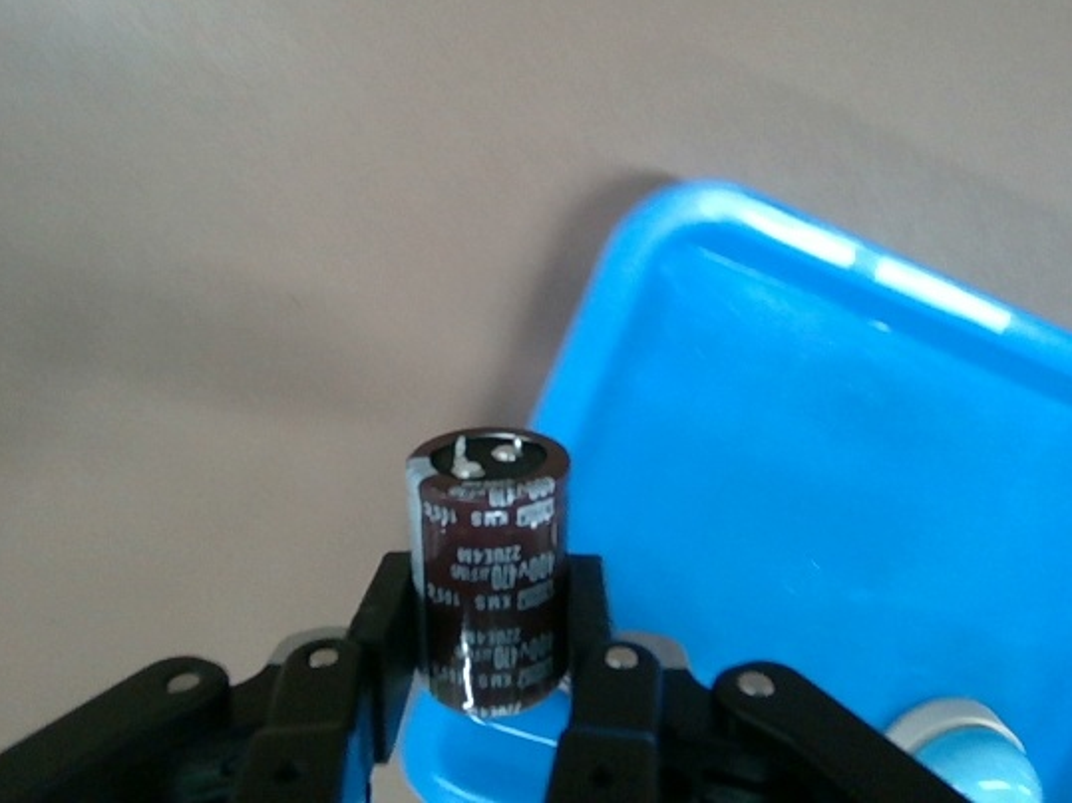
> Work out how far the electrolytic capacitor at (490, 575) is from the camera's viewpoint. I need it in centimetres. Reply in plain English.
From the lens, the electrolytic capacitor at (490, 575) is about 13.6 cm away.
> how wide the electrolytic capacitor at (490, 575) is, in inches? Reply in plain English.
The electrolytic capacitor at (490, 575) is roughly 1.1 in across.
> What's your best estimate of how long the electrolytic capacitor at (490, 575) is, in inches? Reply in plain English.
At full length, the electrolytic capacitor at (490, 575) measures close to 2.1 in.
